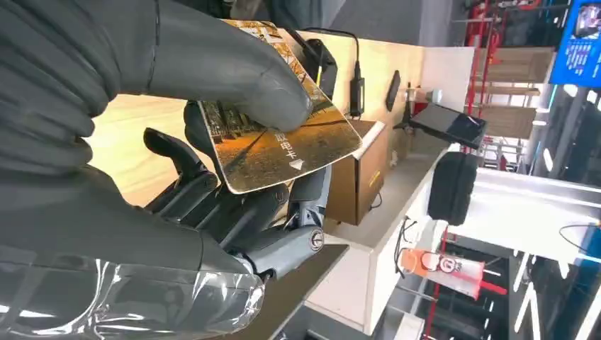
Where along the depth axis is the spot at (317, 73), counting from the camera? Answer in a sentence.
The depth at the spot at (317, 73) is 0.628 meters.

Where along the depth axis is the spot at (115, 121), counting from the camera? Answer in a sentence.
The depth at the spot at (115, 121) is 0.366 meters.

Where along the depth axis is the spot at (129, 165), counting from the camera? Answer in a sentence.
The depth at the spot at (129, 165) is 0.391 meters.

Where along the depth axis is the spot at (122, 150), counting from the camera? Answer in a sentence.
The depth at the spot at (122, 150) is 0.380 meters.

